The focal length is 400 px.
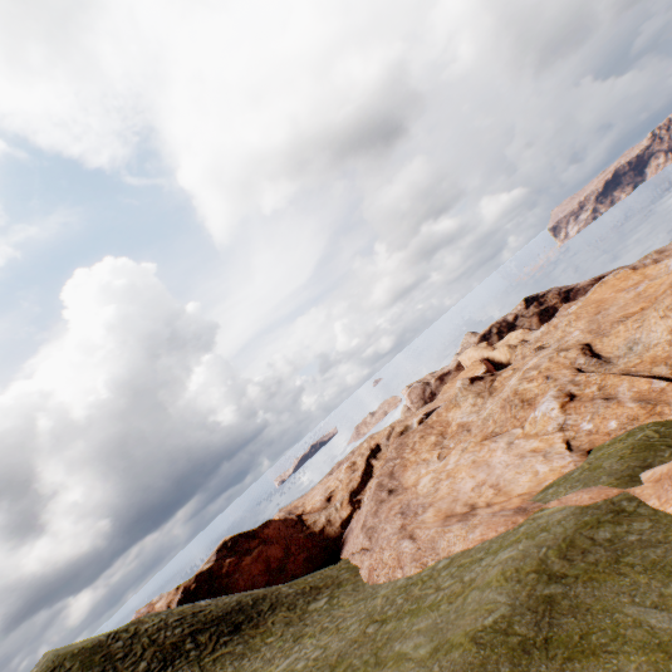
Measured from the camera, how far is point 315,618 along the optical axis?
904 inches

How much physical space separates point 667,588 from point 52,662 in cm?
3352

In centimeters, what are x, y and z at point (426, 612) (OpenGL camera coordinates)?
(349, -1083, -1545)

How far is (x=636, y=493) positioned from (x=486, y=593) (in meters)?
6.92

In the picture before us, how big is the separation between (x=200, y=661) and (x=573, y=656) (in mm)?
21237

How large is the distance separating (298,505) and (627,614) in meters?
65.1

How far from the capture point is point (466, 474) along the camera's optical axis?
29.0m

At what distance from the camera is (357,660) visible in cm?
1477

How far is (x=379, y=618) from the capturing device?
17.6 meters

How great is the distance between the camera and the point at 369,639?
16005 mm

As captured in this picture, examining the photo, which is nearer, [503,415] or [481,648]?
[481,648]

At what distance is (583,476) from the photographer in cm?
1972

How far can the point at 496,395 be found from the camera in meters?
45.8

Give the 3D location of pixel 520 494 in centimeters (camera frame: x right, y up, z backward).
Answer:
(1024, -894, -2280)

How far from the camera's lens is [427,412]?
57345 mm

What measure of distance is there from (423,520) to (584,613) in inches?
648

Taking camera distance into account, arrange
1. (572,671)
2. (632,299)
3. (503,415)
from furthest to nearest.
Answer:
(632,299)
(503,415)
(572,671)

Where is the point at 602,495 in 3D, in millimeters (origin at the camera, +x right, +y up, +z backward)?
(10462, -6378, -16341)

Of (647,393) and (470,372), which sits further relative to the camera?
(470,372)

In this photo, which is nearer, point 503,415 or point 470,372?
point 503,415

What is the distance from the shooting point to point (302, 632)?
21.6 meters

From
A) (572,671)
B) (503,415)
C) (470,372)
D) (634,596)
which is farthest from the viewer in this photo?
(470,372)

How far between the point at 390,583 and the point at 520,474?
33.1ft
